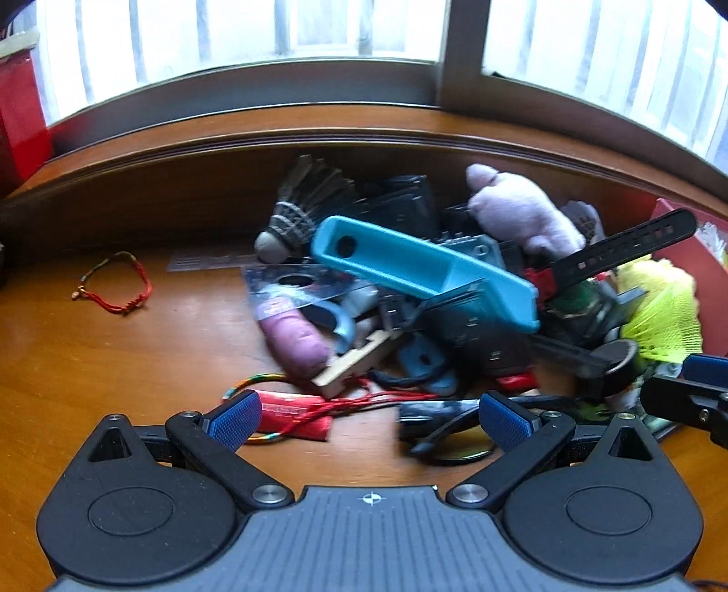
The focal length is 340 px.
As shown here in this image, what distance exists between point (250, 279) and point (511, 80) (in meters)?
0.337

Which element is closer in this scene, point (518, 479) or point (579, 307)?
point (518, 479)

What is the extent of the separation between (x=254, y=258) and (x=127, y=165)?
6.42 inches

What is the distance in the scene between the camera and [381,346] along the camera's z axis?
20.6cm

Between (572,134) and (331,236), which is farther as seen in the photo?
(572,134)

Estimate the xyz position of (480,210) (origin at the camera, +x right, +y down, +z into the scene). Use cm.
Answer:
(7.8, -7.4, 23.1)

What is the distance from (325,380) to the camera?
189 mm

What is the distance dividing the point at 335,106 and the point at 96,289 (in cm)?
30.0

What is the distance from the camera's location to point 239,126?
259 mm

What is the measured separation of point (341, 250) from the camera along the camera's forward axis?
228 mm

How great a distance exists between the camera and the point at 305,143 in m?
0.245

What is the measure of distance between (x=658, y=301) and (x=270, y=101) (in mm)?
424

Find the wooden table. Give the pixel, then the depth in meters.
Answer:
[137,364], 0.202 meters

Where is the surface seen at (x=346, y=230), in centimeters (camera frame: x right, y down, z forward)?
(-1.7, -5.5, 22.3)

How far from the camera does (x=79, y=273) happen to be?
0.262 metres

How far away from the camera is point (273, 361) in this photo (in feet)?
0.699

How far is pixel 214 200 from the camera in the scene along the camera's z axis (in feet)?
0.889

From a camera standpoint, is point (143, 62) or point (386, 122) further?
point (143, 62)
